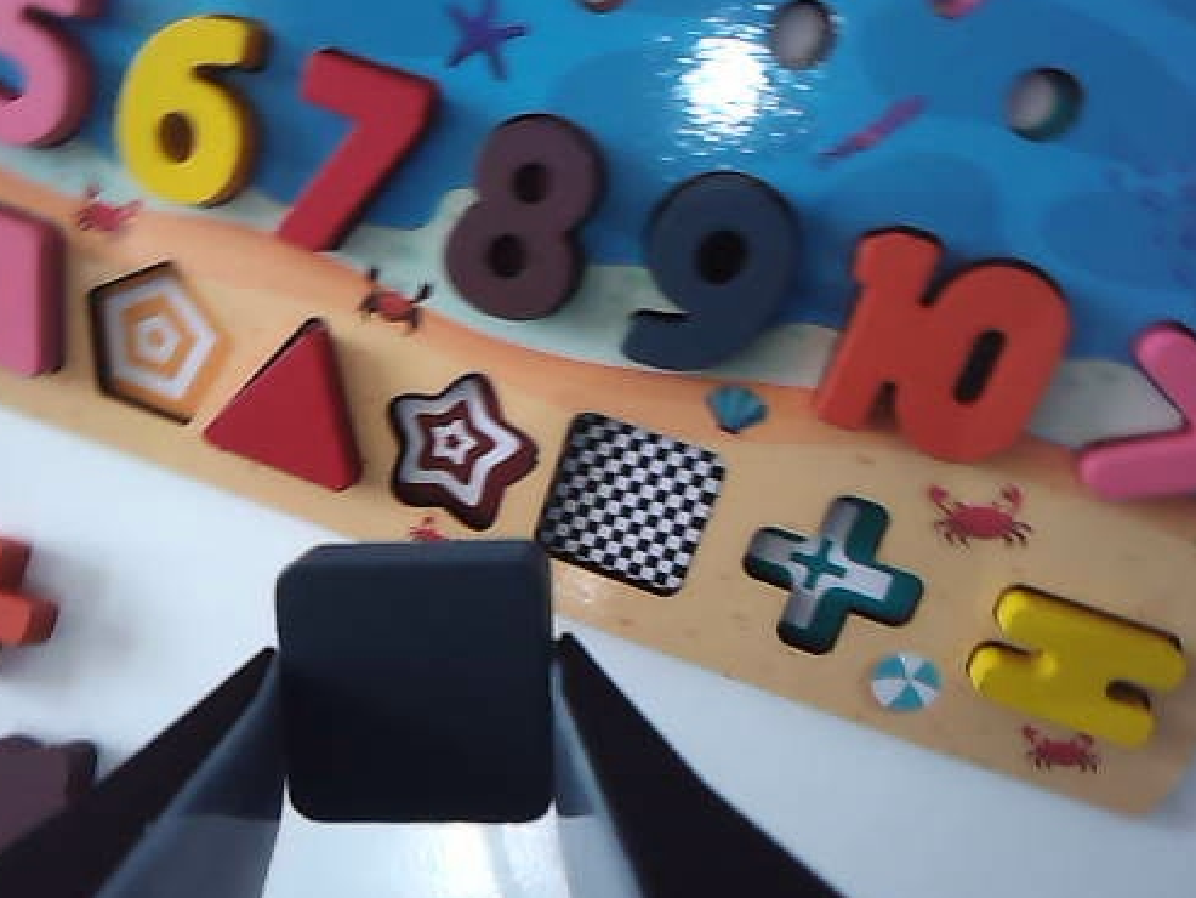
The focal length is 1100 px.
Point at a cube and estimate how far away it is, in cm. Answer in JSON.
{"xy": [416, 683], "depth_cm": 12.5}
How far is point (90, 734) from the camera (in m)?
0.262
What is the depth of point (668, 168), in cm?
21.6
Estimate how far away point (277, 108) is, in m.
0.228
